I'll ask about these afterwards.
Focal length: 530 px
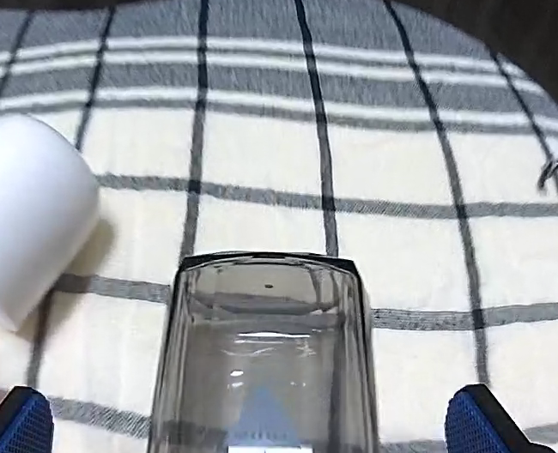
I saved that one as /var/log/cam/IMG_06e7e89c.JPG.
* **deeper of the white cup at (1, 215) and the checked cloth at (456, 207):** checked cloth
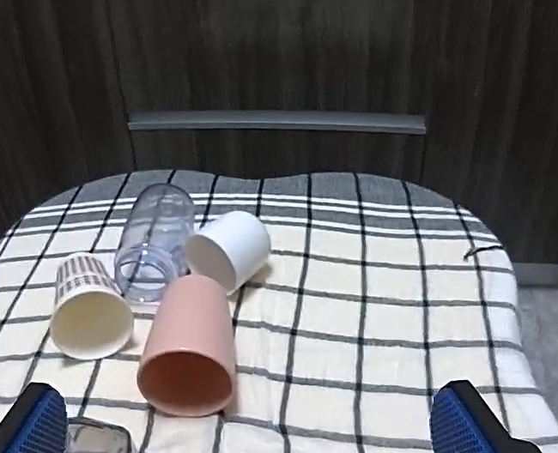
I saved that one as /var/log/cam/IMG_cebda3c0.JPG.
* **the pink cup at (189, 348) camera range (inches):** 14.2
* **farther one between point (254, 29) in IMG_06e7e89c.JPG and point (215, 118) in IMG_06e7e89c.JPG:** point (254, 29) in IMG_06e7e89c.JPG
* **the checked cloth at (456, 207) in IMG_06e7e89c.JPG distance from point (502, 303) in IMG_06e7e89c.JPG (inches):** 2.0
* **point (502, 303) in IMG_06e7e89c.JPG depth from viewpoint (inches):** 8.3
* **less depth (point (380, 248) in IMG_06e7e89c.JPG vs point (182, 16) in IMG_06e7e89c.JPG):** point (380, 248) in IMG_06e7e89c.JPG
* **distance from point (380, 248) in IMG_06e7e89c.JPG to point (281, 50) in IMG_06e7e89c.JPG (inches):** 5.5
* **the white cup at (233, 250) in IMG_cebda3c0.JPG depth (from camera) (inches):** 18.9
